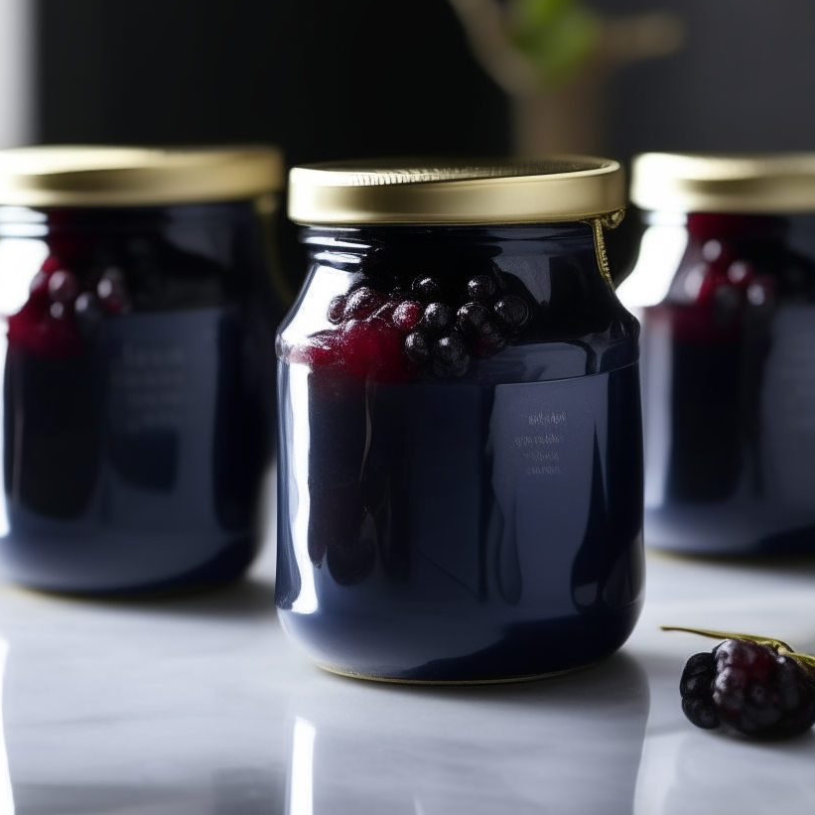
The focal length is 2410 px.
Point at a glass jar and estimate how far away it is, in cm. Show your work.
Position in the image: (460, 423)
Endpoints: (460, 167), (460, 679)
Size in the image = 679 - 167 = 512 px
True size ≈ 10.3 cm
Depth = focal length · true size / size in the image = 2410 · 10.3 / 512 = 48.5 cm
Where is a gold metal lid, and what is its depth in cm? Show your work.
Position in the image: (456, 192)
Endpoints: (288, 195), (623, 186)
Size in the image = √((623 - 288)² + (195 - 186)²) = 335 px
True size ≈ 6.7 cm
Depth = focal length · true size / size in the image = 2410 · 6.7 / 335 = 48.2 cm
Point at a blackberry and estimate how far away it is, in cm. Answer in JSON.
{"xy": [750, 691], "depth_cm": 46.1}
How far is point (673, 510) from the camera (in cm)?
58.5
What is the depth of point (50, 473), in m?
0.549
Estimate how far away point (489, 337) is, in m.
0.474
